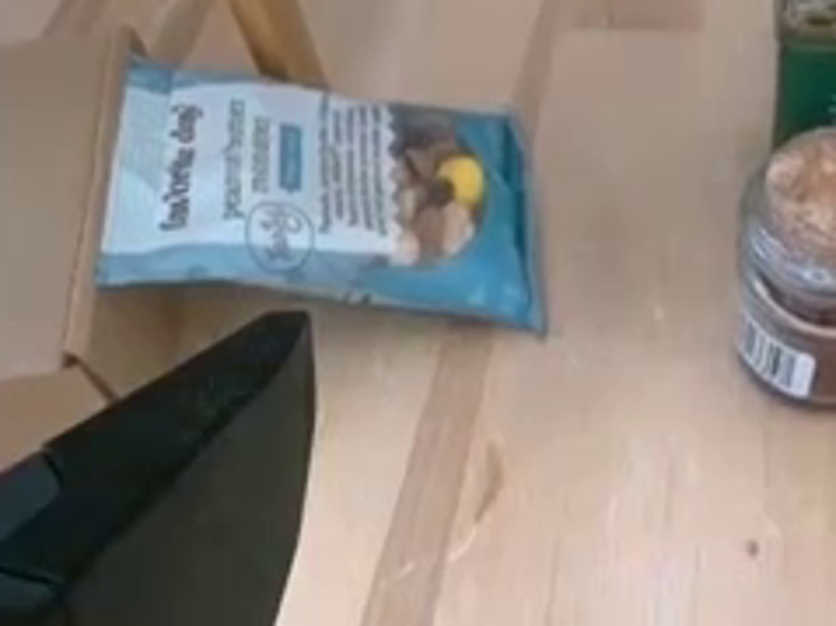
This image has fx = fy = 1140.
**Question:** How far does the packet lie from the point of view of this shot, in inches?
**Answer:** Its depth is about 10.5 inches.

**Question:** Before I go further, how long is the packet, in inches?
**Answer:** It measures roughly 4.0 inches.

